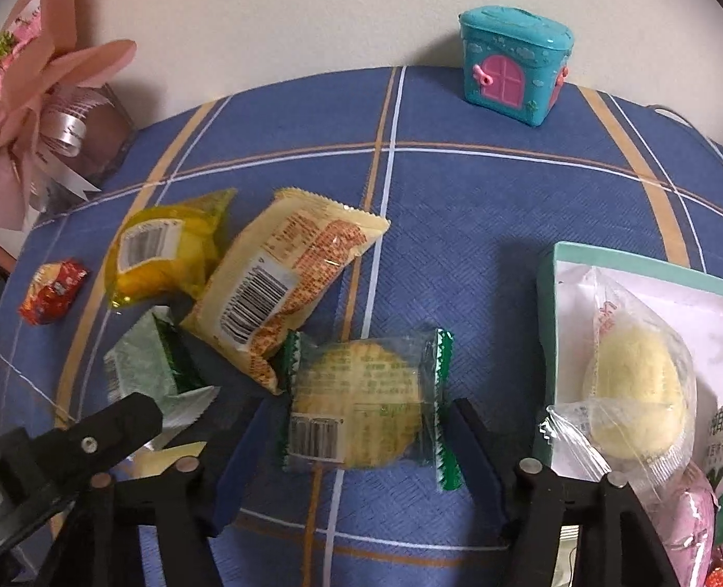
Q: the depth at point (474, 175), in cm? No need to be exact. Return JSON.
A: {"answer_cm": 18}
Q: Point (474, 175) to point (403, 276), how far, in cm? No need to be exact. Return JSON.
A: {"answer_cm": 9}
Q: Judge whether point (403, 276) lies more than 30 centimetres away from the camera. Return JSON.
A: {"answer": false}
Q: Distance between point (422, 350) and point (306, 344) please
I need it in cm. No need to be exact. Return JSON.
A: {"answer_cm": 5}
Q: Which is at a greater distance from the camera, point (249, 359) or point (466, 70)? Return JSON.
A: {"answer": "point (466, 70)"}
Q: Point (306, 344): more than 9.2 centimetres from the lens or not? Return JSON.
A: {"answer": true}
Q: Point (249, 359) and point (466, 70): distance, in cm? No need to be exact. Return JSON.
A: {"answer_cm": 26}
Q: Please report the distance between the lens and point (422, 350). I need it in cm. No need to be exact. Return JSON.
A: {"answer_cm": 12}
